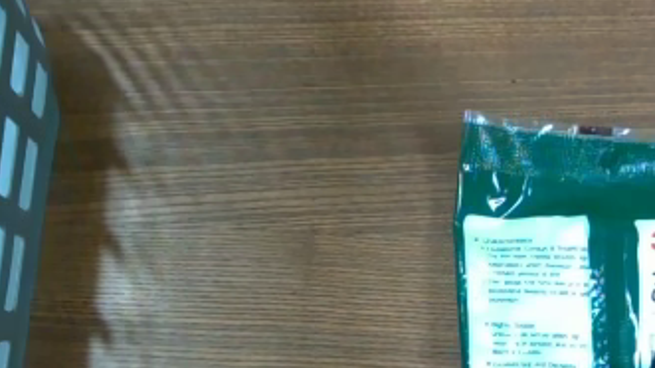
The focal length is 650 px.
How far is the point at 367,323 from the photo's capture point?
0.277 m

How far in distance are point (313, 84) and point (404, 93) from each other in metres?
0.043

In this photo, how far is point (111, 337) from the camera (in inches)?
10.78

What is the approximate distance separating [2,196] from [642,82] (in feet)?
0.915

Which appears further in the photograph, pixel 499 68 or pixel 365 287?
pixel 499 68

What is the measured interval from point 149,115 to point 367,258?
0.120 meters

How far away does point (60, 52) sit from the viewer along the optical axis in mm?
305

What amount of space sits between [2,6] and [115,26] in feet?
0.325

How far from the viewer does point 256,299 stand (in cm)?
27.8

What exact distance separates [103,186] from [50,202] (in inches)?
0.96

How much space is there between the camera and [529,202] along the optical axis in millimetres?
279

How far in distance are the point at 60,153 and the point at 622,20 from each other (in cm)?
27.6

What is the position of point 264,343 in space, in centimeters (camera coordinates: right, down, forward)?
(-2.7, 6.7, 27.4)

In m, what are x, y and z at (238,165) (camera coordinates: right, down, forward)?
(-0.041, -0.009, 0.293)

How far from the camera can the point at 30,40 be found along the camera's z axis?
9.42 inches

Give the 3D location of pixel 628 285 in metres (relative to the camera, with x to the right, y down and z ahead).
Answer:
(0.123, 0.042, 0.267)

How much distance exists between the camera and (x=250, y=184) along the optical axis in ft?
0.953

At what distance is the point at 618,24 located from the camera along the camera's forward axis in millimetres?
311

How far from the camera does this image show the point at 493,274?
0.881 ft

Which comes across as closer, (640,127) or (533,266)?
(533,266)

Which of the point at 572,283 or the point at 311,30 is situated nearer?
the point at 572,283
